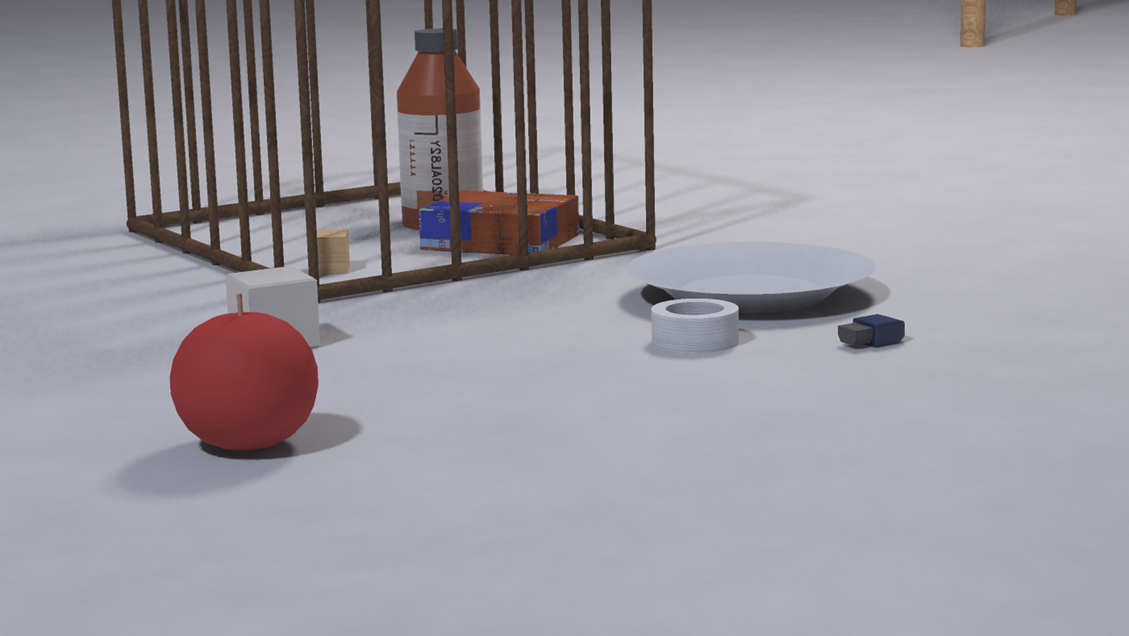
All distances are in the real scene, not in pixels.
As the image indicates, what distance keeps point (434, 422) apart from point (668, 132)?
0.923 metres

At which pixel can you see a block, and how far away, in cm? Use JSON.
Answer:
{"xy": [333, 252], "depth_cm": 137.7}

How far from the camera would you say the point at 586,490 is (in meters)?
0.936

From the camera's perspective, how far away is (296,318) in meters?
1.184

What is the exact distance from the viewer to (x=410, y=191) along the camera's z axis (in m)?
1.514

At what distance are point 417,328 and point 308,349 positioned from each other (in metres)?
0.234

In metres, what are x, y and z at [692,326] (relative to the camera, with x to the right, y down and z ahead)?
(0.068, 0.005, 1.159)

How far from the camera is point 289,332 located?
0.995m

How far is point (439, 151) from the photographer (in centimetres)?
149.9

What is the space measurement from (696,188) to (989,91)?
59.6 centimetres

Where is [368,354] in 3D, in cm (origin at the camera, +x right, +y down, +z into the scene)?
(-10.7, 2.0, 117.6)

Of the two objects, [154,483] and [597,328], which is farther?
[597,328]

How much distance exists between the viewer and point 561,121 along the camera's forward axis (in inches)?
79.23

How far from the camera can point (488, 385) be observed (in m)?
1.108

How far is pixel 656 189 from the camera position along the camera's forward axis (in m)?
1.651

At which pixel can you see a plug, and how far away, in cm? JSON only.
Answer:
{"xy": [872, 331], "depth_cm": 116.2}

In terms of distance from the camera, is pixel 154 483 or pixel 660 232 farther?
pixel 660 232

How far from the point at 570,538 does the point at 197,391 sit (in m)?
0.204

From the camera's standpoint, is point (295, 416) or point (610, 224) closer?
point (295, 416)
